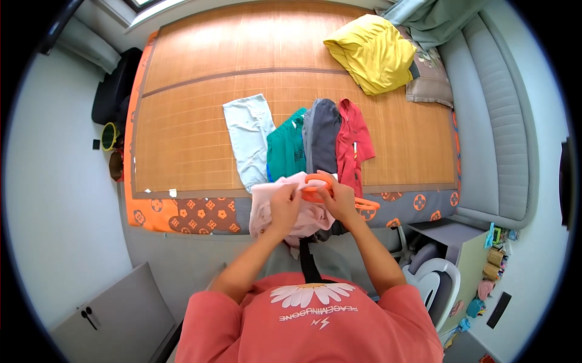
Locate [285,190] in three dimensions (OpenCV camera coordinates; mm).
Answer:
(-11, 18, 425)

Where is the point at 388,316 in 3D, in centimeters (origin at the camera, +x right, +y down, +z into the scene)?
(14.5, 19.6, 19.2)

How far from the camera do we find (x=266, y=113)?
75.9 cm

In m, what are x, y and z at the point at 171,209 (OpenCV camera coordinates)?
(-0.564, 0.124, 0.755)

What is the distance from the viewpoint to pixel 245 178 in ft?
2.462

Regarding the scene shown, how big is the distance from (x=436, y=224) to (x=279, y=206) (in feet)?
3.959

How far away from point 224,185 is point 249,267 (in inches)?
19.29

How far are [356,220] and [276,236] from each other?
18.2 centimetres

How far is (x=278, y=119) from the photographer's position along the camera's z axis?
0.772 m

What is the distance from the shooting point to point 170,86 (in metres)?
0.739

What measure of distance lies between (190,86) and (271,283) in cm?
92.7

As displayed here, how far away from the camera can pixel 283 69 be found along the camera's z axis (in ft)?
2.488

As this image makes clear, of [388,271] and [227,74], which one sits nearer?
[388,271]

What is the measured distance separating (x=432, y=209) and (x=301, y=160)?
76.4 centimetres

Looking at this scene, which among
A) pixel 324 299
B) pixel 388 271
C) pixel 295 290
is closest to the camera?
pixel 324 299

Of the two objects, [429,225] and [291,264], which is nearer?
[291,264]

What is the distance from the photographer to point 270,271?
48.0cm

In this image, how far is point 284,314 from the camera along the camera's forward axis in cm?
21.2

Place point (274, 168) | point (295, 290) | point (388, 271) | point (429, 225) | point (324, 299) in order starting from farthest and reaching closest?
point (429, 225) → point (274, 168) → point (388, 271) → point (295, 290) → point (324, 299)

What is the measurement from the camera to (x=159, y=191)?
2.461 feet

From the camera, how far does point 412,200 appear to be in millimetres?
788

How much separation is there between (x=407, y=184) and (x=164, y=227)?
1220mm

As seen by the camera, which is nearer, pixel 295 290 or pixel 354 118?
pixel 295 290
